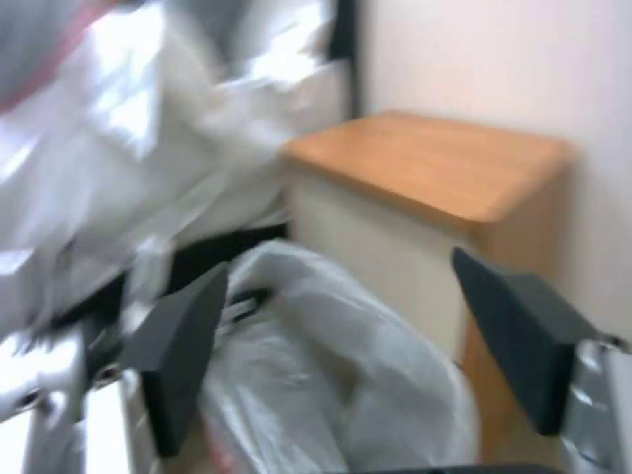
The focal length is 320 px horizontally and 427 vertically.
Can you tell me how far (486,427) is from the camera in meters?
0.523

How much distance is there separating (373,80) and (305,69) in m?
0.209

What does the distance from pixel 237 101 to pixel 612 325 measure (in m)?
0.736

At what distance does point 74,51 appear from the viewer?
40.7cm

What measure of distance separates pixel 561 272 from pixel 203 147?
654mm

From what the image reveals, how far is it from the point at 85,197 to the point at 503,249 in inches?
21.10

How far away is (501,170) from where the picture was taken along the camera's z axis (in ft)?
1.465

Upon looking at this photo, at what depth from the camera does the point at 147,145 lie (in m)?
0.395

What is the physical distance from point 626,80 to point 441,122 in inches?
11.10

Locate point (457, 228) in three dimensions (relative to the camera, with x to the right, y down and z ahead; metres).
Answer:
(0.158, -0.005, 0.353)

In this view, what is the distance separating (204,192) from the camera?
51.5 cm

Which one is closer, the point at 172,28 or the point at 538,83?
the point at 172,28

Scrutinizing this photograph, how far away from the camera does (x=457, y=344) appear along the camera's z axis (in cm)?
40.7

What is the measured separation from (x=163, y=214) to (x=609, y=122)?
2.300 ft

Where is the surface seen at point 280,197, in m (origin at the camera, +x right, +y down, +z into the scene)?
(-0.074, -0.061, 0.680)

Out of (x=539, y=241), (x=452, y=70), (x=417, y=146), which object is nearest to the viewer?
(x=539, y=241)

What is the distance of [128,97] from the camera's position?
0.402 metres

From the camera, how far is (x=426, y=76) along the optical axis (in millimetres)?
698

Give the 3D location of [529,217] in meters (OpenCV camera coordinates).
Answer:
(0.280, -0.017, 0.412)

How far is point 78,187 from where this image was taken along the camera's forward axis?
41.9 centimetres

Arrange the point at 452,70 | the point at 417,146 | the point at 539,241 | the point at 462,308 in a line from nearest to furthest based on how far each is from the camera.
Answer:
the point at 462,308 → the point at 539,241 → the point at 417,146 → the point at 452,70

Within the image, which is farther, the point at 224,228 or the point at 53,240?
the point at 224,228
